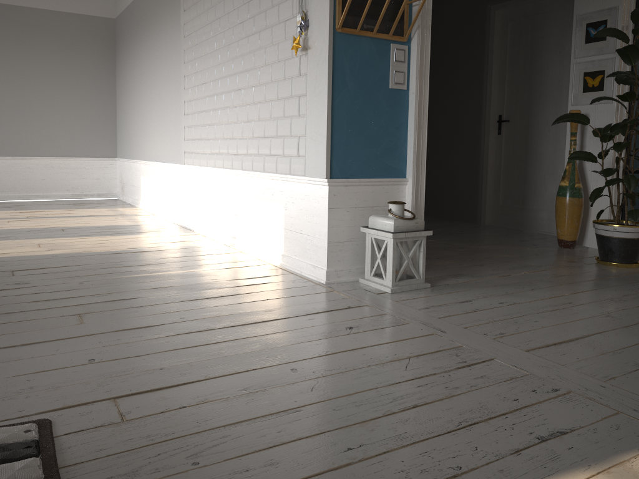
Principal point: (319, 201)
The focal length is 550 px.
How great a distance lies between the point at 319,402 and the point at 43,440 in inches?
29.1

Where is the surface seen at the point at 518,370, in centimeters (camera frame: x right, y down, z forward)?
(69, 59, 192)

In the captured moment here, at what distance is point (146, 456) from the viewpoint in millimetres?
1338

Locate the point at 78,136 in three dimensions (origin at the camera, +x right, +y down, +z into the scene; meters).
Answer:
(-3.46, -0.93, 7.94)

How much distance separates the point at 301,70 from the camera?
3.28m

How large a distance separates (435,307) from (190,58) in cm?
347

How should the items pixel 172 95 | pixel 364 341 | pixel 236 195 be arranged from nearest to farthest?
pixel 364 341 → pixel 236 195 → pixel 172 95

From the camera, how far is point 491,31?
19.0 feet

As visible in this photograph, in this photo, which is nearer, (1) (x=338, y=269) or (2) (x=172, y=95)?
(1) (x=338, y=269)

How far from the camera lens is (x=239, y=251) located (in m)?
4.07

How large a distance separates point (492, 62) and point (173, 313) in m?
4.55

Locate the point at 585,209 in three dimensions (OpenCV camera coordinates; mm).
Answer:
(2219, 68, 4615)

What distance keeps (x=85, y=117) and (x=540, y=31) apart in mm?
6113

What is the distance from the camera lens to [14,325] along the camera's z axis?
229 cm

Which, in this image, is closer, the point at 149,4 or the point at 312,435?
the point at 312,435

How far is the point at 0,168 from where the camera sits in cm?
746

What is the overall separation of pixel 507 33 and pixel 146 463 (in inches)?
216

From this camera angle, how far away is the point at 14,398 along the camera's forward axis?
1626mm

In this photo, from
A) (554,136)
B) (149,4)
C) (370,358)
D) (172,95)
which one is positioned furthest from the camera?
(149,4)

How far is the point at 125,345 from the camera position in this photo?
6.87ft

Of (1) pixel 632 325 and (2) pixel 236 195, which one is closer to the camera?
(1) pixel 632 325

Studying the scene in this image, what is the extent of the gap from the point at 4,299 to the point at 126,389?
53.4 inches

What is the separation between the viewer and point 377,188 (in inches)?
129
